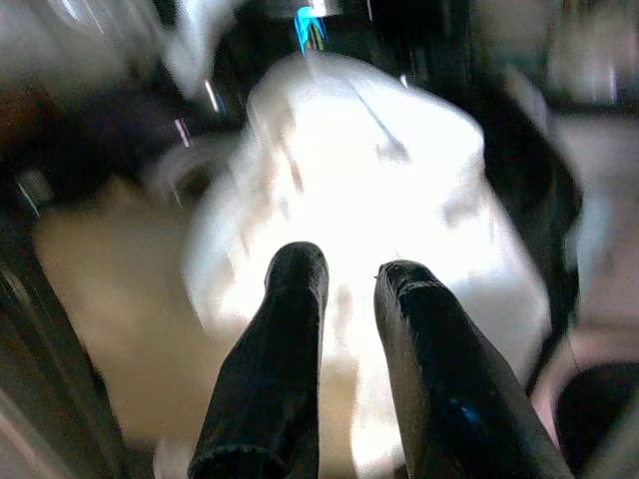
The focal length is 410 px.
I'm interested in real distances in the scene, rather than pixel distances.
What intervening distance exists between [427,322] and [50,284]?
1.425 feet

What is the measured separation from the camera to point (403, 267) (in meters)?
0.093

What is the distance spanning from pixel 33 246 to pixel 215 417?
1.319 feet

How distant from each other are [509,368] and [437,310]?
14mm

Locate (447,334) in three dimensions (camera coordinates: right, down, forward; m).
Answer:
(0.021, 0.016, 0.066)

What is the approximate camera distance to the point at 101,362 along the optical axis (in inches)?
16.22

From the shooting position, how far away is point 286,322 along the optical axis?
6.7 cm

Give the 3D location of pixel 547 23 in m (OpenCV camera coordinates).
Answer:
(0.635, -0.587, 1.101)

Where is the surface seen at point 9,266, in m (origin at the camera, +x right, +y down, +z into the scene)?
(-0.308, 0.032, 0.397)

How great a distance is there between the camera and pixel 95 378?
431 mm

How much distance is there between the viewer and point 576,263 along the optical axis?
29.9 cm

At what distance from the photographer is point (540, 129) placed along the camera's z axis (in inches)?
14.56

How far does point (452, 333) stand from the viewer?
6.6cm

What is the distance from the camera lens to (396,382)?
0.257 feet

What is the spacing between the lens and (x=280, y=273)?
8.4 centimetres
